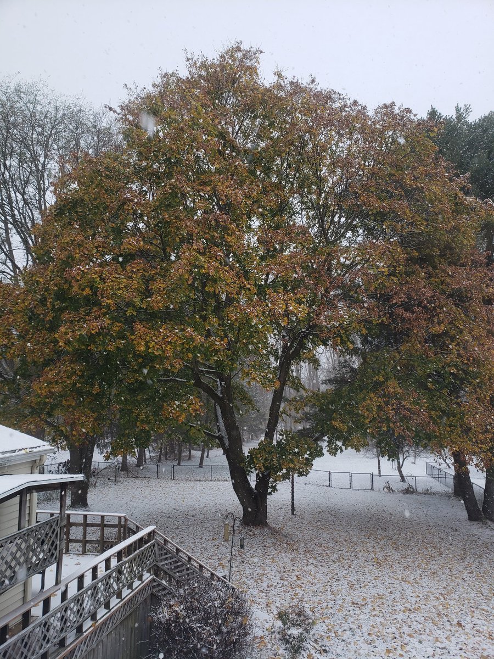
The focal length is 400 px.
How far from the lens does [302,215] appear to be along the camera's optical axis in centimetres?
1547

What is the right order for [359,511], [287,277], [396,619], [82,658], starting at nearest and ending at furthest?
[82,658] < [396,619] < [287,277] < [359,511]

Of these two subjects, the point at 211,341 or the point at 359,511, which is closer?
the point at 211,341

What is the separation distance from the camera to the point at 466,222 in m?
13.6

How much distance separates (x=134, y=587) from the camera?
8188mm

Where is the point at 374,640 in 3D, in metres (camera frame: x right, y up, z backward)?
(2.64, -6.42, -8.30)

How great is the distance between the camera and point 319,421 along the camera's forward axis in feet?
48.2

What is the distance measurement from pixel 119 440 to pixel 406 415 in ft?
31.1

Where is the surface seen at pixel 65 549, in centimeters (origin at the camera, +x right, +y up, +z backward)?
(-523, -633, -1153)

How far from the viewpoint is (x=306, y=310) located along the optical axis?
444 inches

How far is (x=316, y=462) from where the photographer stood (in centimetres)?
3912

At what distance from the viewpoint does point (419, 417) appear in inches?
484

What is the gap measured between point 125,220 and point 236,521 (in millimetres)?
11685

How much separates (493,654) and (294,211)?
44.0 ft

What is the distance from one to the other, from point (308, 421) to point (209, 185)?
11.1 meters

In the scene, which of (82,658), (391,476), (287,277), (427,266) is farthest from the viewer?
(391,476)

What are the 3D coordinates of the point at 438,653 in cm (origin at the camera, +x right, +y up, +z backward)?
(378, -639, -793)

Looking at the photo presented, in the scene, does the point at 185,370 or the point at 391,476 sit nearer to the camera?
the point at 185,370

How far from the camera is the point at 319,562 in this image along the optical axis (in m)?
12.3

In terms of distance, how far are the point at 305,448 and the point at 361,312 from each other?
16.0 ft

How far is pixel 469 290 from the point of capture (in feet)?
45.3

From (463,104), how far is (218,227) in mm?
16022

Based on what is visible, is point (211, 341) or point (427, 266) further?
point (427, 266)
